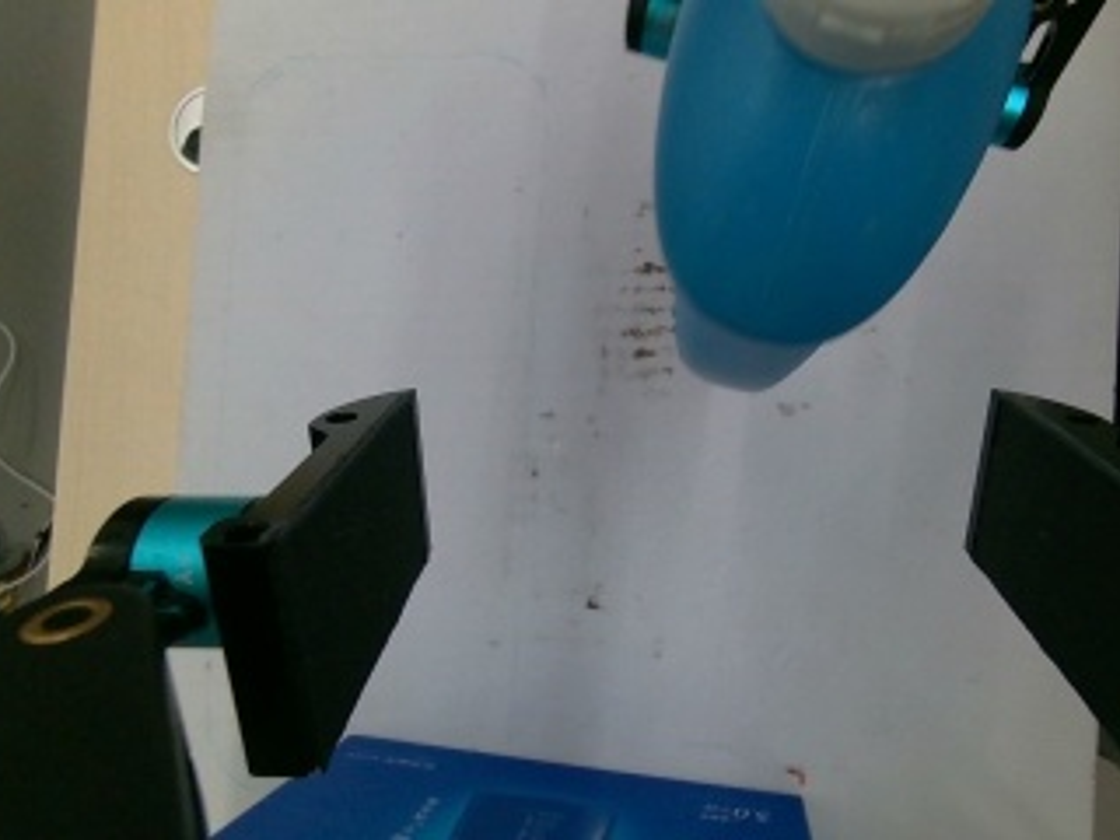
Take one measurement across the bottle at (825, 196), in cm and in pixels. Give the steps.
Real span: about 4.7 cm
Opposite edges: (656, 196), (960, 196)
Span in the image = 960 - 656 = 304 px
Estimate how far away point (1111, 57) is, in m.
0.39
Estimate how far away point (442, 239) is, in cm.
42.0
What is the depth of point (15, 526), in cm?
117.9
